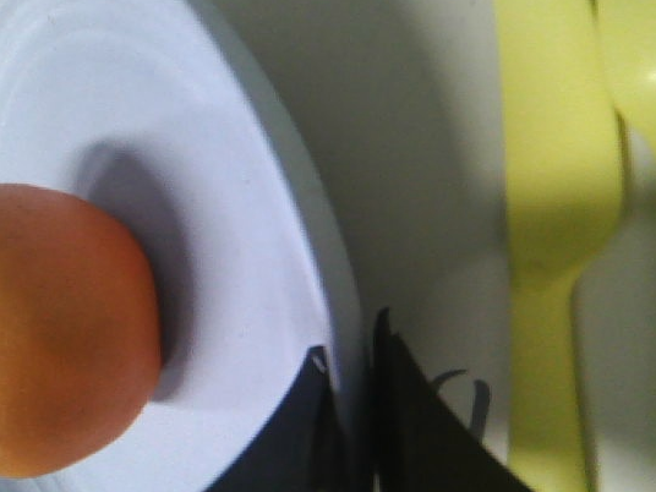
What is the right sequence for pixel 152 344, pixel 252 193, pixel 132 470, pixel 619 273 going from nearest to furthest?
pixel 619 273 → pixel 252 193 → pixel 152 344 → pixel 132 470

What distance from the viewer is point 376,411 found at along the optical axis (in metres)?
0.09

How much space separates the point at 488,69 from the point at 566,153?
0.03 m

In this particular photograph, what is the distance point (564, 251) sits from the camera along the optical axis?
11.7 cm

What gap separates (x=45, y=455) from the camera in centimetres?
13.7

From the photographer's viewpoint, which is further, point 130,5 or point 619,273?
point 130,5

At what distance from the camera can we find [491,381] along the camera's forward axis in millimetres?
133

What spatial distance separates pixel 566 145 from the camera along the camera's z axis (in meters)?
0.11

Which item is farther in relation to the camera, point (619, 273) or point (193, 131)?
point (193, 131)

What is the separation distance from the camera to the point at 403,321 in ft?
0.48

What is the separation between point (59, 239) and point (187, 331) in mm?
39

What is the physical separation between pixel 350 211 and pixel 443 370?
0.148 feet

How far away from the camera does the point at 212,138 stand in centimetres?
13.8

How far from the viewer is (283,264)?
0.13 m

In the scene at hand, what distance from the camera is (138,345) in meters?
0.15

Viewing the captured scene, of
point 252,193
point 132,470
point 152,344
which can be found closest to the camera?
point 252,193

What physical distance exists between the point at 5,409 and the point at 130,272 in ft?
0.13

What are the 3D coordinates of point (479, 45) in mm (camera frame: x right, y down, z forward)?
(32, -42, 126)

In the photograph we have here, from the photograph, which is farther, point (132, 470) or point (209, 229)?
point (132, 470)

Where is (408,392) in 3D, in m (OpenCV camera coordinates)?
(0.012, 0.022, 0.092)

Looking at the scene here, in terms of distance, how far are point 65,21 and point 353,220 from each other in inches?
3.56

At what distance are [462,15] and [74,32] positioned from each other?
0.325ft

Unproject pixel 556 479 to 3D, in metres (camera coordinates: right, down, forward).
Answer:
(0.046, 0.047, 0.124)
